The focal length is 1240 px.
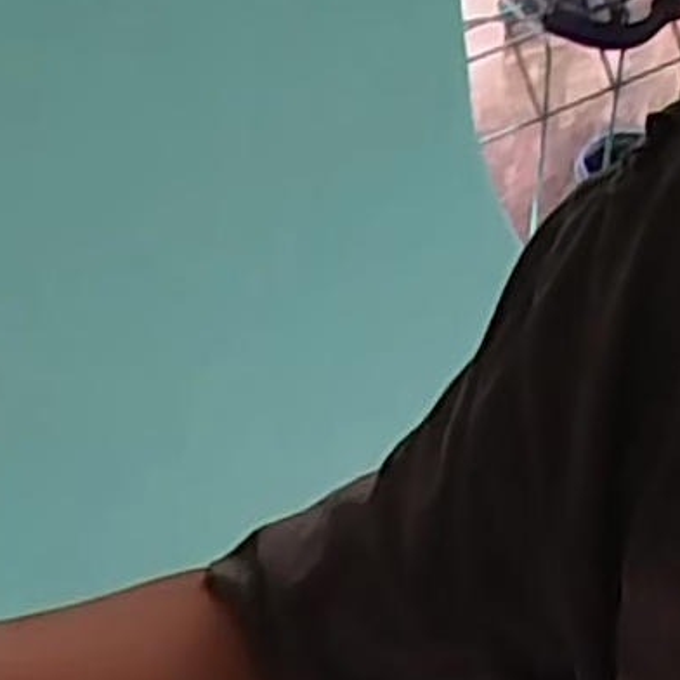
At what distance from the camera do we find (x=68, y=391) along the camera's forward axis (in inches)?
57.48

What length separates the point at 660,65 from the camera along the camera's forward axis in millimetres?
1235

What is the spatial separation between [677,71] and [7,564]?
3.158 feet

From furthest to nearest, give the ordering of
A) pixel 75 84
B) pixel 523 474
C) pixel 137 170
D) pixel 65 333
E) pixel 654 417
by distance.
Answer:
pixel 65 333
pixel 137 170
pixel 75 84
pixel 523 474
pixel 654 417

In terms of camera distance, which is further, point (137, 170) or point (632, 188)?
point (137, 170)

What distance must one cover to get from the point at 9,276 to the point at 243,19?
0.389 metres

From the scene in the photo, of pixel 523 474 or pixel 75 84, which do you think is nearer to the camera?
pixel 523 474

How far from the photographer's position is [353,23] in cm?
120.0

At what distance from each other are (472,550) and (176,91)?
920mm

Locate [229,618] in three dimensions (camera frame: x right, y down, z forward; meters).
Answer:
(-0.035, 0.088, 0.394)

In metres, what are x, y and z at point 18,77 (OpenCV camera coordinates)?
(-0.275, -0.226, 1.093)

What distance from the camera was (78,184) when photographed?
1260 millimetres

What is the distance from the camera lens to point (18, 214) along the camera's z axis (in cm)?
125.8

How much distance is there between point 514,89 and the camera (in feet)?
7.732

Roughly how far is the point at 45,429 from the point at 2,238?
28.9cm

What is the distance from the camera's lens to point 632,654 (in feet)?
0.994

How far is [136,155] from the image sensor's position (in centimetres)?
124.8

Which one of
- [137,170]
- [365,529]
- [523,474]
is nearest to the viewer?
[523,474]

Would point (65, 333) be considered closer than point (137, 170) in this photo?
No

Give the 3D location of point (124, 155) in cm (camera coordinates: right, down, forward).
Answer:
(-21.2, -18.2, 124.3)

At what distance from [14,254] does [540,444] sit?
1.074 m

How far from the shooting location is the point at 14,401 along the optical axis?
143.4cm

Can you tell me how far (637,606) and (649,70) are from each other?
1027 mm
